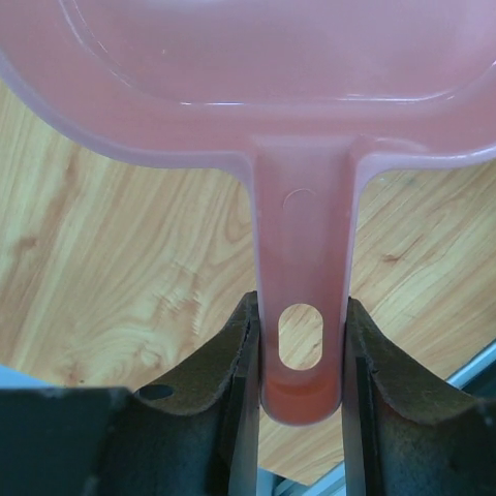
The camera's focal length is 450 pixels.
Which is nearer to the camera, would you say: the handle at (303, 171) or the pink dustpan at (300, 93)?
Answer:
the handle
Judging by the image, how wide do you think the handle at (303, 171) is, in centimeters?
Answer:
approx. 2.3 cm
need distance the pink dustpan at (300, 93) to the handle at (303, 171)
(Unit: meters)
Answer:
approx. 0.033 m
